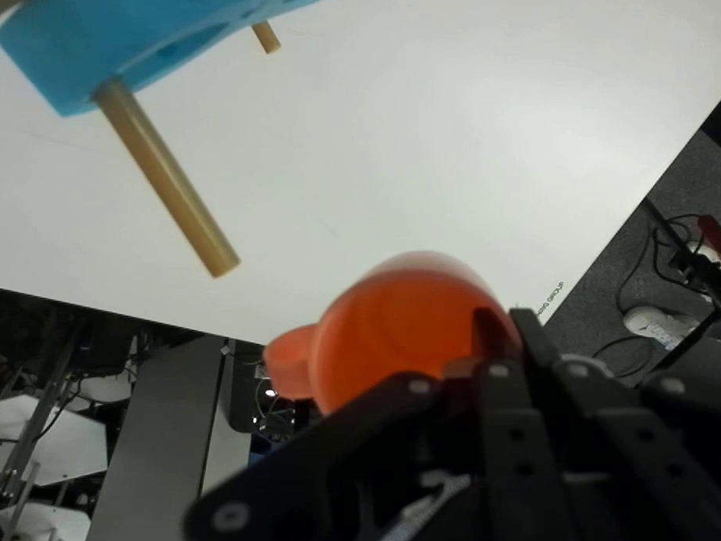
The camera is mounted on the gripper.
What distance is point x=147, y=439 from the camera at?
137.0 centimetres
From this vantage point, how far off is point x=672, y=337?
160.6 centimetres
Guess how far point x=281, y=97 is from the lens.
46.6 centimetres
What's the camera depth reading for point x=551, y=489?
8.3 centimetres
Tell me the distance from the viewpoint to point x=351, y=77.
45.9 centimetres
how far away is point x=561, y=200 from the camera in this shot
54.0 centimetres
Report the point-to-point distance between point x=551, y=489 and point x=281, y=97.
43.0 centimetres
